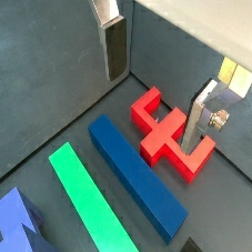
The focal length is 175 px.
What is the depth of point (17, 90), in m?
0.307
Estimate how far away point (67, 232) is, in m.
0.268
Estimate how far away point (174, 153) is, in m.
0.299
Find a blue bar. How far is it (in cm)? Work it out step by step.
Pixel: (138, 178)
Edges: (124, 187), (149, 168)
Apparent size = √((149 − 124)² + (187 − 168)²) = 31 px
Real size ≈ 4.8 cm
Distance from the camera = focal length × real size ÷ apparent size = 175 × 4.8 ÷ 31 = 27.1 cm
